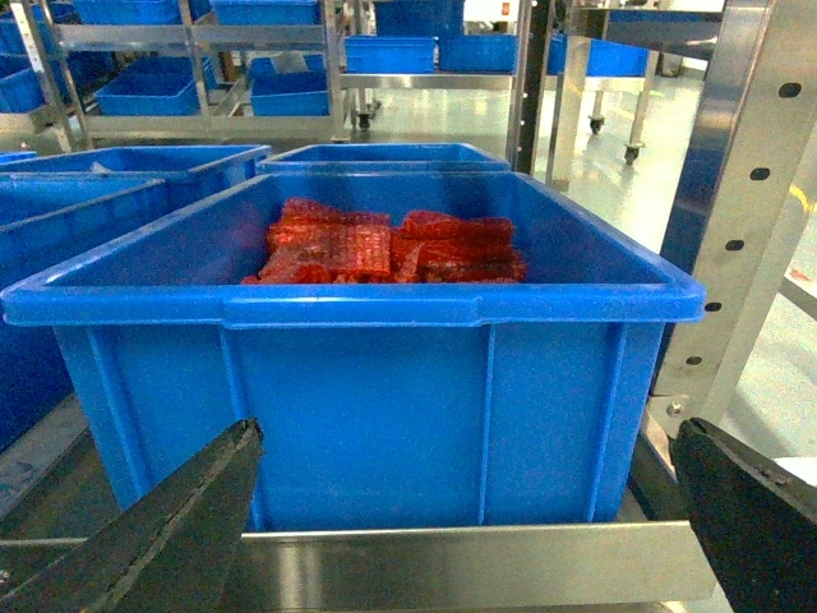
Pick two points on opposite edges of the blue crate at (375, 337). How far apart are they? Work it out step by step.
True span ≈ 30.8 cm
Edge pixels: (61, 346), (662, 329)
Span in the image = √((662 - 61)² + (346 - 329)²) = 601 px
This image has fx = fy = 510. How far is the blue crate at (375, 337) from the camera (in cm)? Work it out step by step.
Distance = focal length × true span / span in the image = 510 × 30.8 / 601 = 26.1 cm
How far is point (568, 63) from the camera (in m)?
0.949
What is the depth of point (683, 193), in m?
0.355
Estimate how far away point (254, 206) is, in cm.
58.5
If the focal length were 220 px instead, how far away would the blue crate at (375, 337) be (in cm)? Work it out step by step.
Distance = focal length × true span / span in the image = 220 × 30.8 / 601 = 11.3 cm
